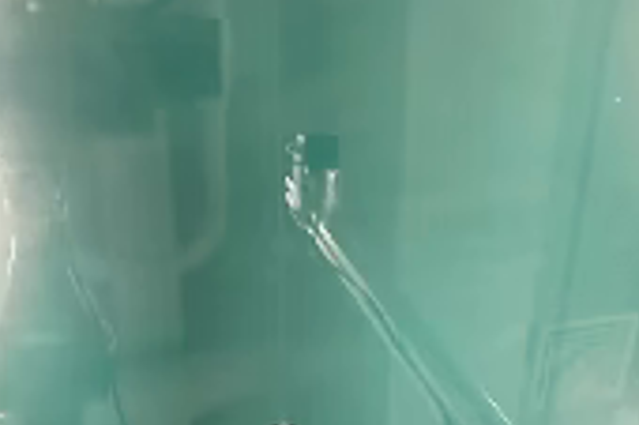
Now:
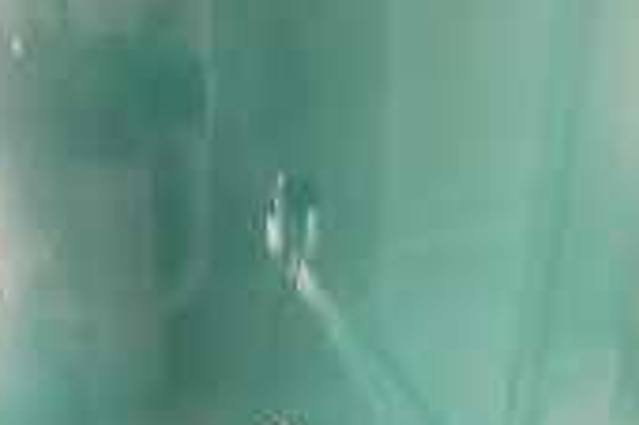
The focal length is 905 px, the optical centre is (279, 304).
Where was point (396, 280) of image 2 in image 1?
[417, 235]
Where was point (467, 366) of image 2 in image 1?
[488, 323]
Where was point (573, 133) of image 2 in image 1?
[601, 85]
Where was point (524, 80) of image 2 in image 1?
[551, 30]
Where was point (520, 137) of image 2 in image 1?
[546, 89]
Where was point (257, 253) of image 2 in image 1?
[276, 212]
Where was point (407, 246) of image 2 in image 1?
[429, 201]
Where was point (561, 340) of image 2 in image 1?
[585, 297]
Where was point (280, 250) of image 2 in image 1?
[298, 208]
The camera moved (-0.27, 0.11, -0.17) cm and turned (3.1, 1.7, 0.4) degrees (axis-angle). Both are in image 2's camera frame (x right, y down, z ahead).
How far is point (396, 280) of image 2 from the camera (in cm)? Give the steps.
Same point in image 1: (417, 235)
Lens distortion: small
Without the rotation = (417, 235) rotated by (-3.1, -1.7, -0.4) degrees = (389, 283)
Disparity in x = 389 − 396 = -7 px, too small to triangulate
Depth ≈ 30.0 cm
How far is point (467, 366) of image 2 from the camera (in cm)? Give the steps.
Same point in image 1: (488, 323)
Lens distortion: small
Without the rotation = (488, 323) rotated by (-3.1, -1.7, -0.4) degrees = (461, 370)
Disparity in x = 461 − 467 = -6 px, too small to triangulate
Depth ≈ 32.3 cm
